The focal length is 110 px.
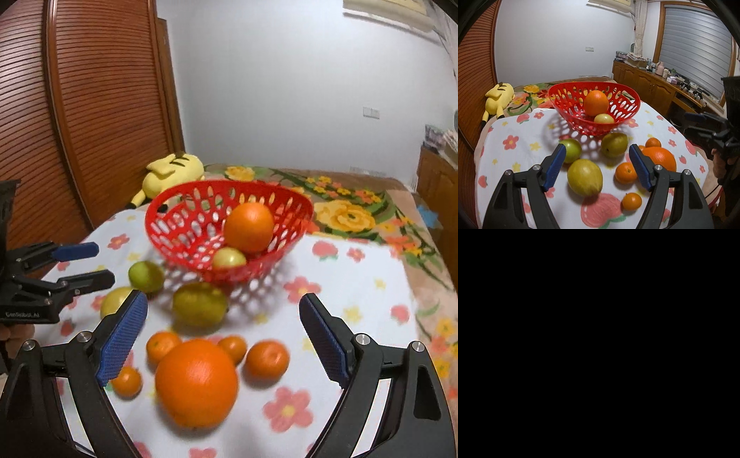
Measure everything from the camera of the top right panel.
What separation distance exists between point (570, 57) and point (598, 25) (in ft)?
2.843

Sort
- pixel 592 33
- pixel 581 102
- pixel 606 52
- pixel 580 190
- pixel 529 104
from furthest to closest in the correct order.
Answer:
pixel 606 52, pixel 592 33, pixel 529 104, pixel 581 102, pixel 580 190

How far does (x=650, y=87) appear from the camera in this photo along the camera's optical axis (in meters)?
1.451

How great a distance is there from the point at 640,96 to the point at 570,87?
1.586 metres

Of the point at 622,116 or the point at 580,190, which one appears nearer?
the point at 580,190

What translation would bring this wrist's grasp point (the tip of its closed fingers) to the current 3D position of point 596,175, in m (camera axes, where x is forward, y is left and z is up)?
(0.019, 0.003, -0.055)

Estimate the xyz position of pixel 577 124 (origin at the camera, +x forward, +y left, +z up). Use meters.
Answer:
(0.211, 0.040, -0.014)

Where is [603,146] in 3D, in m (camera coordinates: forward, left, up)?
(0.220, -0.012, -0.061)

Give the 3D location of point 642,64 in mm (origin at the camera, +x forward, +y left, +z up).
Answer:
(1591, -756, 913)

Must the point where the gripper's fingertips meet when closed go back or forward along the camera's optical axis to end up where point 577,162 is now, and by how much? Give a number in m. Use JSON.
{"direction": "forward", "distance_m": 0.034}

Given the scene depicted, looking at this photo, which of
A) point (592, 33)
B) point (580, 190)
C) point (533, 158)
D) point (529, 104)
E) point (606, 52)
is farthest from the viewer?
point (606, 52)

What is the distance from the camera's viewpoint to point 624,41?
190.8 centimetres

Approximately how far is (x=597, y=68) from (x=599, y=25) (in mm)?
940

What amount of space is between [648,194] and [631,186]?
4.3 cm

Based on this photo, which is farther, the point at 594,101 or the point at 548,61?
the point at 548,61

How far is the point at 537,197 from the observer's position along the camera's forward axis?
44 mm

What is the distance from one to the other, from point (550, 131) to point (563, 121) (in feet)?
0.174

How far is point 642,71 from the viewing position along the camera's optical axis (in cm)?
151.5

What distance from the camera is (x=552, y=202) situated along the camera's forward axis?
5.25 inches

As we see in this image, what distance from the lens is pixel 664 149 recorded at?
0.587 ft

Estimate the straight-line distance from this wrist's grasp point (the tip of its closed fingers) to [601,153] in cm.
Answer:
12.4

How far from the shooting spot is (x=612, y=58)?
209.9 centimetres

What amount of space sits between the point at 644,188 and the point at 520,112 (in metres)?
0.904

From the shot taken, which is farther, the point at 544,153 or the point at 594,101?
the point at 594,101

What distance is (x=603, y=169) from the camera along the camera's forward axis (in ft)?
0.690

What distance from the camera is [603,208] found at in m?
0.140

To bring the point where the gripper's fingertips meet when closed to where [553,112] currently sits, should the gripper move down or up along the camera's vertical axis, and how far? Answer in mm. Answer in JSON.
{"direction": "up", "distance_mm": 51}
